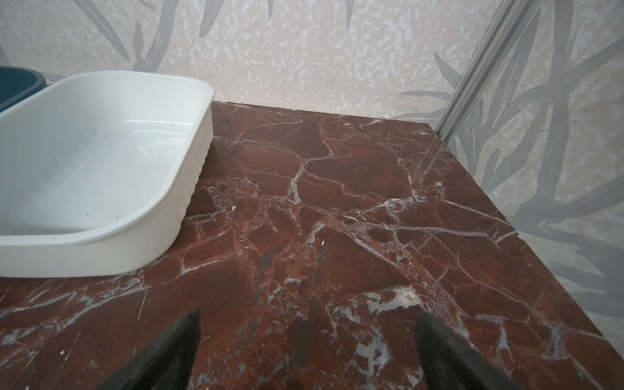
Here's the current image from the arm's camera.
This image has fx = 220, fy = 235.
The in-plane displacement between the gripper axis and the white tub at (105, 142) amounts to 248 mm to the left and 19 mm up.
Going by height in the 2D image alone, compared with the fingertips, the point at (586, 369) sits lower.
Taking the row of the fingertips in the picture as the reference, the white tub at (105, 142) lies above it.
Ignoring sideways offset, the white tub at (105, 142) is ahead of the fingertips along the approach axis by 219 mm.
